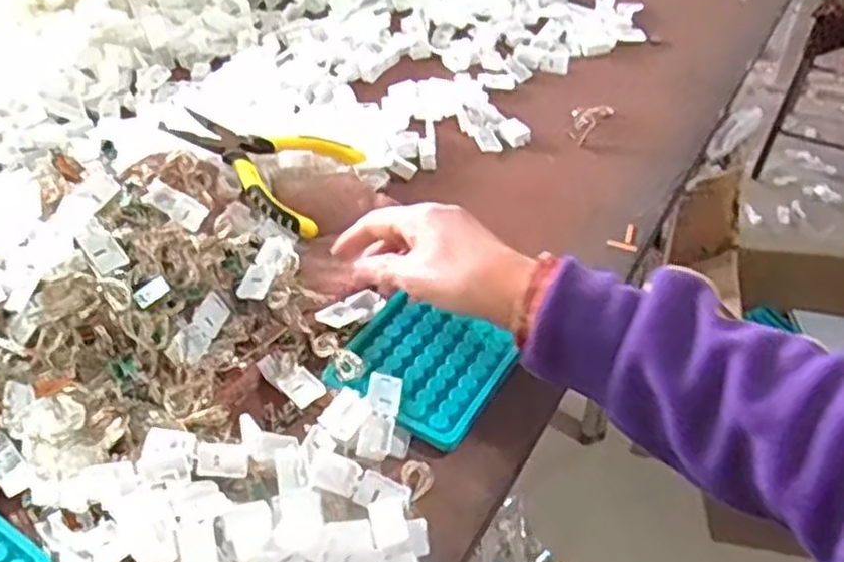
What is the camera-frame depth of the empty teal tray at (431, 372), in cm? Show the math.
Edge pixels: (361, 328), (490, 401)
True size across the line of sight ≈ 9.4 cm
Size in the image = √((490 - 361)² + (401 - 328)²) = 148 px
Focal length ≈ 760 px
Distance from the camera = focal length · true size / size in the image = 760 · 9.4 / 148 = 48.3 cm
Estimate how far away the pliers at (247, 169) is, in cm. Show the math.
Edge pixels: (158, 124), (317, 226)
True size across the line of sight ≈ 15.0 cm
Size in the image = √((317 - 158)² + (226 - 124)²) = 189 px
Distance from the camera = focal length · true size / size in the image = 760 · 15.0 / 189 = 60.3 cm
